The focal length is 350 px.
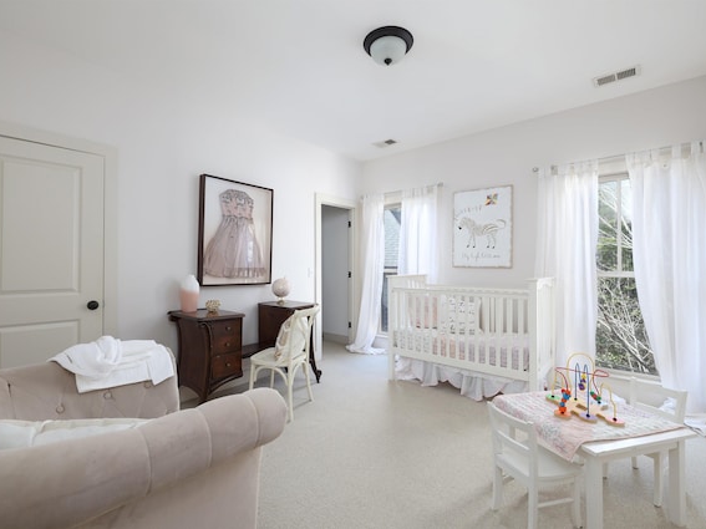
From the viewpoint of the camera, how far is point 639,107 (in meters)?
2.99

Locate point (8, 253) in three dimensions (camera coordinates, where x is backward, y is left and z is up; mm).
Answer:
(-2173, 2172, 71)

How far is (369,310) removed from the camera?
473 centimetres

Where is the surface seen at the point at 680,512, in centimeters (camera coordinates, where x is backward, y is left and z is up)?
(-160, -144, -109)

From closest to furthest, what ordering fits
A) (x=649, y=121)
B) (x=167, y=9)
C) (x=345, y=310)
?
(x=167, y=9) → (x=649, y=121) → (x=345, y=310)

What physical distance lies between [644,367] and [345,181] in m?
3.66

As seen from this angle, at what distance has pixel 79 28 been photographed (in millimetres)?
2137

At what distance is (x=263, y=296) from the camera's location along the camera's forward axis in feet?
12.0

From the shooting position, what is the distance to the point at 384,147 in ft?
14.3

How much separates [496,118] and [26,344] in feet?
14.0

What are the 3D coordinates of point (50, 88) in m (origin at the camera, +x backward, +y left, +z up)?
(-2.33, 2.04, 1.18)

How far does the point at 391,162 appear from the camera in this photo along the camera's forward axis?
466 cm

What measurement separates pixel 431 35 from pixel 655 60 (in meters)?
1.67

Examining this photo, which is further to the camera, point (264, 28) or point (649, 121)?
point (649, 121)

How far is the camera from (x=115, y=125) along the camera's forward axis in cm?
263

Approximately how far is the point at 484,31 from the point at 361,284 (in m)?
3.36

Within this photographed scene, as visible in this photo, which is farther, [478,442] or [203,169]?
[203,169]

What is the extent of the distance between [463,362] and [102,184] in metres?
3.21

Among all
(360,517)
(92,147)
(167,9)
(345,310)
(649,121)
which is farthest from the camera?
(345,310)

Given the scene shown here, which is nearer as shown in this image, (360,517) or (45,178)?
(360,517)

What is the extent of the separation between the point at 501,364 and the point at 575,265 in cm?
112

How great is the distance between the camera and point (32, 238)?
7.41ft

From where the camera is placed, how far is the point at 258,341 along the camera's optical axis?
355 centimetres
